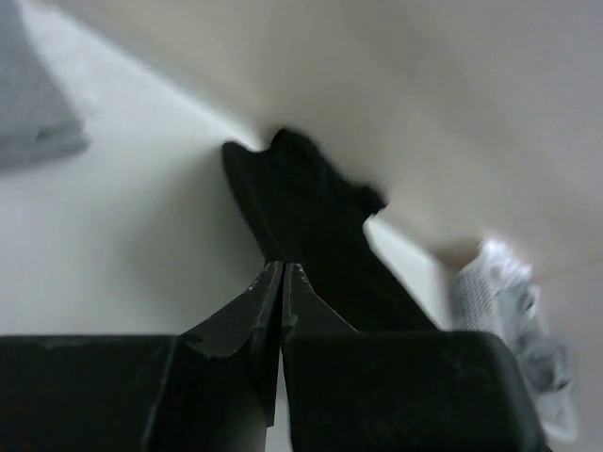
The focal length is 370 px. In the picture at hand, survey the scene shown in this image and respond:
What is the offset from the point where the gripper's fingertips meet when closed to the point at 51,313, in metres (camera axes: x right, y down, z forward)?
(-0.216, 0.058, 0.181)

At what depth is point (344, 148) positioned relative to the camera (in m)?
0.649

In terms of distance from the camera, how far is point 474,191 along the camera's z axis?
692 mm

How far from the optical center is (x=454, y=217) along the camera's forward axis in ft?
2.487

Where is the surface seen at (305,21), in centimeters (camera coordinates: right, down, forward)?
(1.5, -27.8, 48.2)

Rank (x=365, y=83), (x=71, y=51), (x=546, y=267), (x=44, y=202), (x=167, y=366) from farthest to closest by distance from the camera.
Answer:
(x=546, y=267)
(x=365, y=83)
(x=71, y=51)
(x=44, y=202)
(x=167, y=366)

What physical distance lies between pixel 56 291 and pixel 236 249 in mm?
213

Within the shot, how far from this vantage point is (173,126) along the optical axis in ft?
1.668

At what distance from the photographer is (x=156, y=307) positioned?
0.393 m

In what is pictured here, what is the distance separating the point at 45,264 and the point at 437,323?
667mm

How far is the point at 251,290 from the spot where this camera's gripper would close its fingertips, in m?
0.041

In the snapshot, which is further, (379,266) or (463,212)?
(463,212)

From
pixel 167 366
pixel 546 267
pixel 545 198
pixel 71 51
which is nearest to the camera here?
pixel 167 366

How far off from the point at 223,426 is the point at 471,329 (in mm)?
795

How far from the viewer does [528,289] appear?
85.3 cm

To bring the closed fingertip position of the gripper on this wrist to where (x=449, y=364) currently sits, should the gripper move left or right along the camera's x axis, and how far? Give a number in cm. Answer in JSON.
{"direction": "right", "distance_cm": 1.8}

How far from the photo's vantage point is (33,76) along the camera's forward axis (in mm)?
371

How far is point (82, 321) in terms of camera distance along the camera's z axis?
13.52 inches

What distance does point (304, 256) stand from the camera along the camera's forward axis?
55.2 cm

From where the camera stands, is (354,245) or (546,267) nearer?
(354,245)

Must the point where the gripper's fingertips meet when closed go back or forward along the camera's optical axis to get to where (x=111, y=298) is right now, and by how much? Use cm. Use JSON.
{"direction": "forward", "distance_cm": 21.8}

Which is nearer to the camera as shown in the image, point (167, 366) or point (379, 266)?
point (167, 366)

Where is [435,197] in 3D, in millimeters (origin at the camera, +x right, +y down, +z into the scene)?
(277, -67, 718)

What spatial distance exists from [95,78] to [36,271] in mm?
259

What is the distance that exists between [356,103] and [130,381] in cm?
59.2

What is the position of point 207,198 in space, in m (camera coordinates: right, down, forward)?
(-0.117, -0.045, 0.496)

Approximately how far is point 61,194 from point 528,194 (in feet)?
2.432
